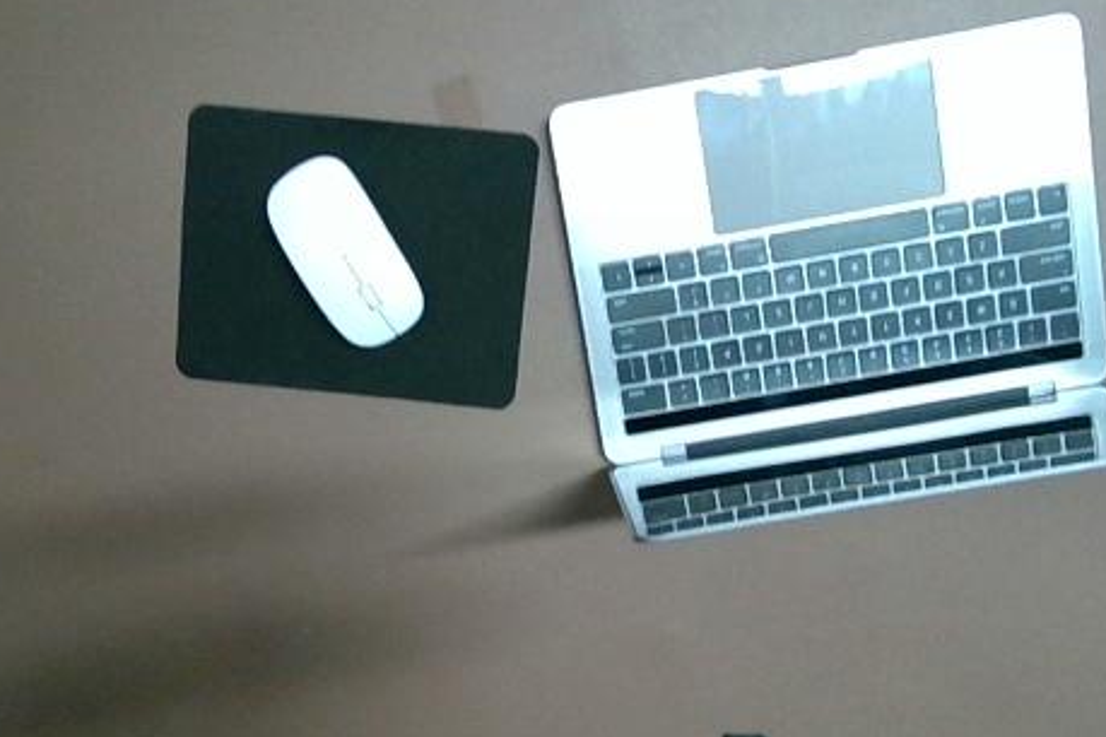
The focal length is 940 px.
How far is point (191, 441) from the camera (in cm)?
57.5
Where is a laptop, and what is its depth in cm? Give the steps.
Pixel: (834, 258)
Edges: (580, 325), (1098, 236)
Apparent span = √((1098 − 580)² + (325 − 236)²) = 526 px
True span ≈ 30.4 cm
Depth = focal length × true span / apparent span = 940 × 30.4 / 526 = 54.3 cm
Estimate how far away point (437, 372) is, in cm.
56.4
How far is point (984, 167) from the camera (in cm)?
53.3
